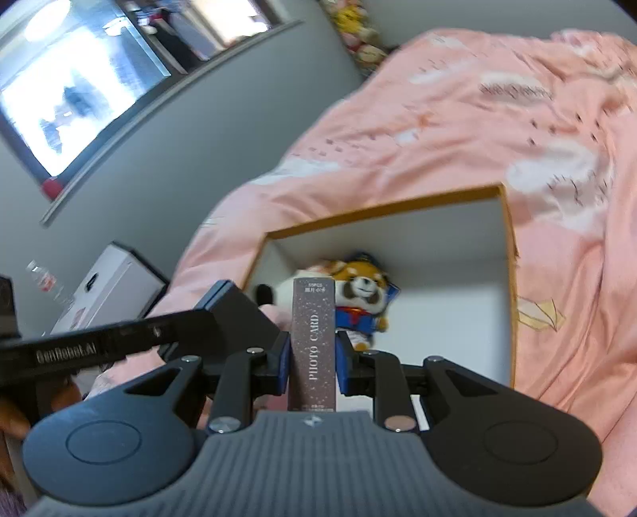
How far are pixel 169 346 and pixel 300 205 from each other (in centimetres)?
36.2

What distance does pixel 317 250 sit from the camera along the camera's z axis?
38.7cm

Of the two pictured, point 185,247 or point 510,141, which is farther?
point 185,247

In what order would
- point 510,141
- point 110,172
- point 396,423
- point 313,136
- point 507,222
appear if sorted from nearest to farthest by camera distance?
point 396,423 → point 507,222 → point 510,141 → point 313,136 → point 110,172

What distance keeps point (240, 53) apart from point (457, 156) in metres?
1.552

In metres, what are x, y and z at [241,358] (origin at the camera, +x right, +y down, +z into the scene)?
(-0.023, 0.029, 0.090)

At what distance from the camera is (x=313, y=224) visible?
34.5cm

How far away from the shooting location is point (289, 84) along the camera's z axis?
1.566 metres

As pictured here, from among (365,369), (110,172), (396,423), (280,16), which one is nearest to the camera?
(396,423)

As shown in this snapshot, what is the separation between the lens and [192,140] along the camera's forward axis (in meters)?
1.267

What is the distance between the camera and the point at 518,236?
0.981ft

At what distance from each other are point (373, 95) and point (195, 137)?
93.1 centimetres

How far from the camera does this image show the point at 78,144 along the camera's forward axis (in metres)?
1.140

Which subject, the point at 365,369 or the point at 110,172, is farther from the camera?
the point at 110,172

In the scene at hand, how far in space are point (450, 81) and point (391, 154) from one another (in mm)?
293

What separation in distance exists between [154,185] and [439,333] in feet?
4.337

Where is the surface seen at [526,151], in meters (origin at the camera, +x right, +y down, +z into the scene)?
(0.291, -0.160, 0.310)

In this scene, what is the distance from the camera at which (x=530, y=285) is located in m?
0.257

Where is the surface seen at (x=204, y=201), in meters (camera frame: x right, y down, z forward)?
(-0.542, -0.324, 1.366)

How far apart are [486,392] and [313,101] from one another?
6.516ft

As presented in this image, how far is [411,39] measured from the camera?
1.564m

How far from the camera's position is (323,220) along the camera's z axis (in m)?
0.334

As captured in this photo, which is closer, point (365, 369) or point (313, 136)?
point (365, 369)
